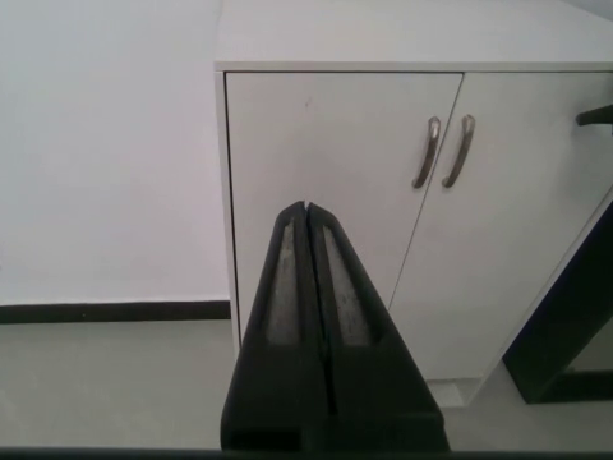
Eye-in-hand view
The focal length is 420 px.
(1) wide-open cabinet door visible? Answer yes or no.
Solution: no
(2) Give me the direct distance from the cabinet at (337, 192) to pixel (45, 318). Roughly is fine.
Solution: ~80 cm
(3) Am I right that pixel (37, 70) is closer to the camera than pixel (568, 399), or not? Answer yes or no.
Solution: yes
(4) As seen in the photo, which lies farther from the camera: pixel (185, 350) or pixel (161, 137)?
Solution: pixel (185, 350)
